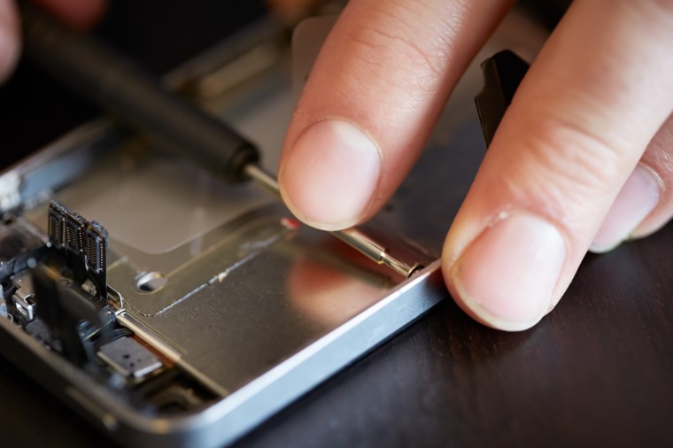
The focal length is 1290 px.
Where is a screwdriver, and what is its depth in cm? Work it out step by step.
Pixel: (161, 112)
Edges: (23, 23), (409, 274)
Size in the image = sqrt((409 - 23)^2 + (274 - 23)^2) = 460 px
Real size: about 5.8 cm
Depth = focal length * real size / size in the image = 1290 * 5.8 / 460 = 16.3 cm
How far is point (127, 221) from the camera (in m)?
0.15
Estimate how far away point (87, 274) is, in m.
0.14
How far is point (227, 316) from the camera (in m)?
0.14
